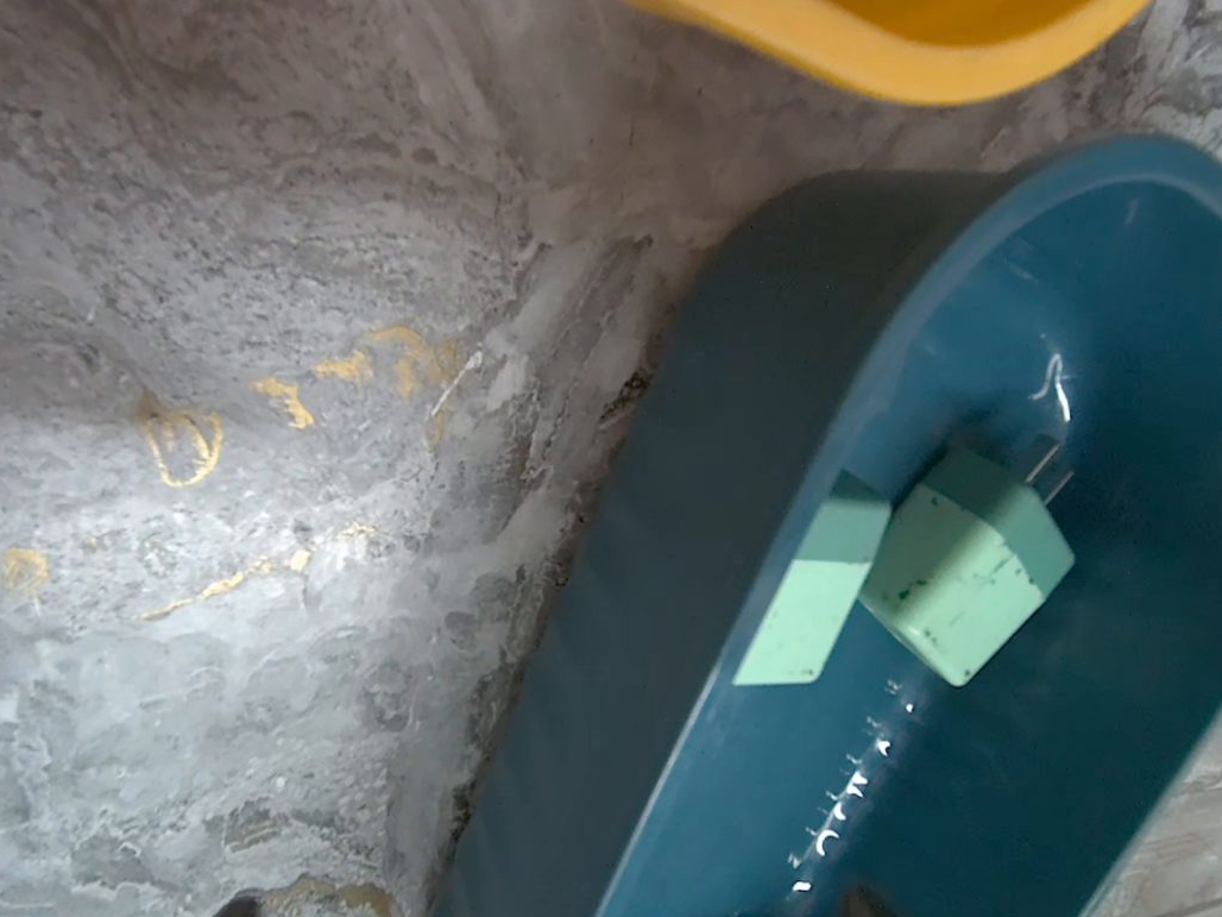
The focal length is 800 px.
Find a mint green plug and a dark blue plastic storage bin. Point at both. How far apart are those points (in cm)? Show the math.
Mint green plug: pixel (971, 565), depth ≈ 19.2 cm
Dark blue plastic storage bin: pixel (1090, 297), depth ≈ 18.7 cm
Offset in the image plane ≈ 6.5 cm
Depth offset = 19.2 - 18.7 = 0.5 cm
Total distance = √(offset in the image plane² + depth offset²) = √(6.5² + 0.5²) = 6.5 cm
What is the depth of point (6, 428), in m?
0.13
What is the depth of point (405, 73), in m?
0.13
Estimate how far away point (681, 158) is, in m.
0.15
